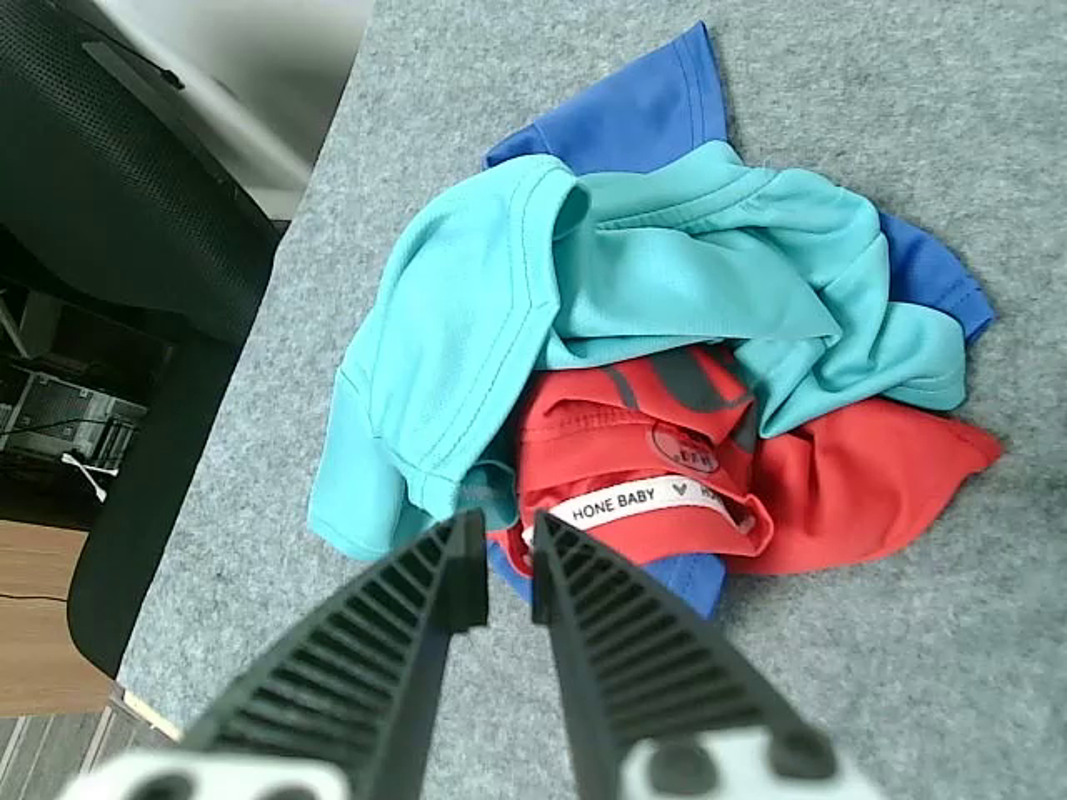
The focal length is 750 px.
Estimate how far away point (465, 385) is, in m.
0.236
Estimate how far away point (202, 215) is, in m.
0.557
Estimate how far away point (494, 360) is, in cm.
23.5
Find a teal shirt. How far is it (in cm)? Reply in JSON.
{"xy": [536, 267], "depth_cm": 22.6}
